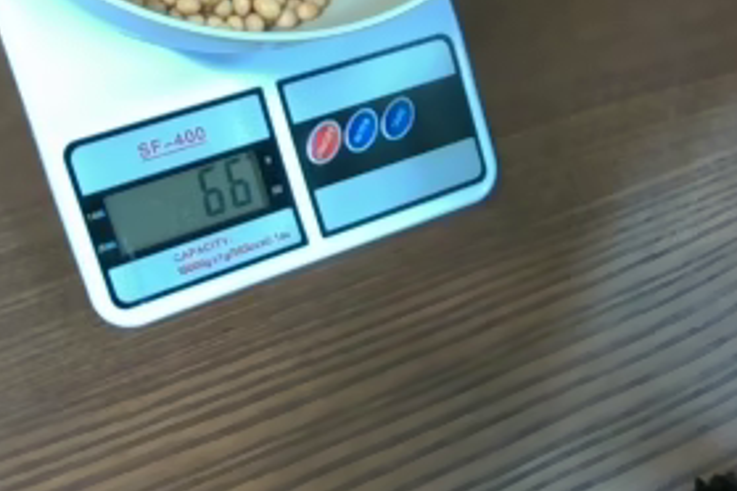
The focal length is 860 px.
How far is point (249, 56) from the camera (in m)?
0.286
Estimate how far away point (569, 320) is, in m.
0.336
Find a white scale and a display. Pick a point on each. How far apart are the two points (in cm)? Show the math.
White scale: pixel (239, 162), depth ≈ 28.6 cm
Display: pixel (196, 199), depth ≈ 28.2 cm
Offset across the image ≈ 1.8 cm
Depth offset = 28.6 − 28.2 = 0.4 cm
Total distance = √(offset across the image² + depth offset²) = √(1.8² + 0.4²) = 1.8 cm
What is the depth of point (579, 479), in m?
0.330
